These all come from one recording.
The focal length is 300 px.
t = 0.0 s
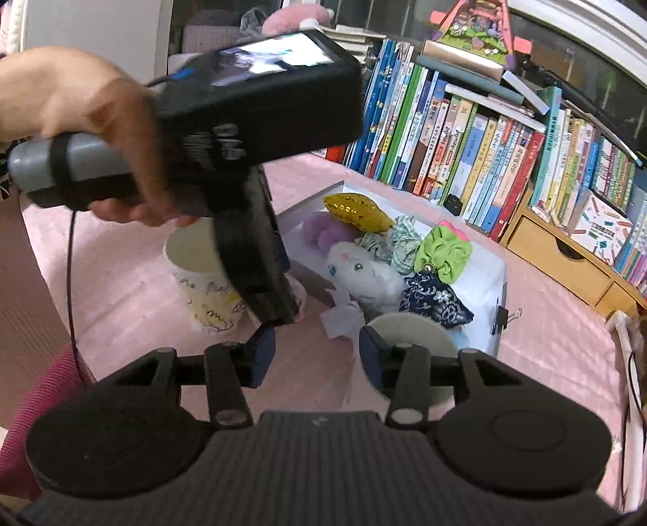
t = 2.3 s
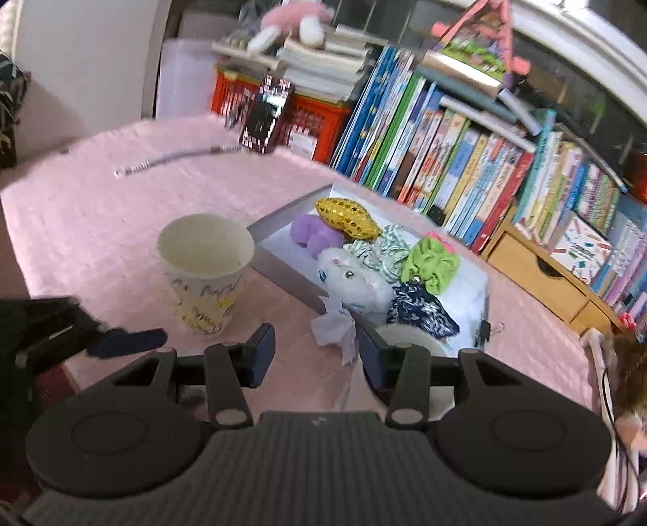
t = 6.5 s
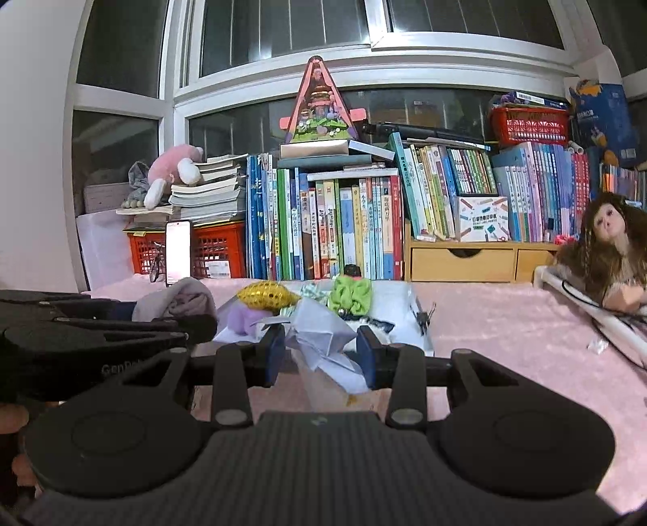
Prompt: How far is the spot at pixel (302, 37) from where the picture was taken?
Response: Approx. 0.835 meters

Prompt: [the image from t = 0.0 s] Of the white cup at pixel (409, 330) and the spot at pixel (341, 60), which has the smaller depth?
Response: The spot at pixel (341, 60)

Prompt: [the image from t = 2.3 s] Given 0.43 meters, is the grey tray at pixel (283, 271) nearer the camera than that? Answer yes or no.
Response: Yes

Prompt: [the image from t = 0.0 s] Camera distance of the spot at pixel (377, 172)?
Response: Approx. 0.619 meters

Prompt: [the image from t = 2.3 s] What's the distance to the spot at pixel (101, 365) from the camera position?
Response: Approx. 0.188 meters

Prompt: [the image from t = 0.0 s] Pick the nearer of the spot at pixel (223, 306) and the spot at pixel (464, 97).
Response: The spot at pixel (223, 306)

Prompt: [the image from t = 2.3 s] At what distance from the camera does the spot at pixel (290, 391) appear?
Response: Approx. 0.233 meters

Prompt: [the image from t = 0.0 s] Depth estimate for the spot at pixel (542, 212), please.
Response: Approx. 0.443 meters

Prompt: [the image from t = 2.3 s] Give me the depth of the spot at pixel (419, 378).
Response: Approx. 0.072 meters

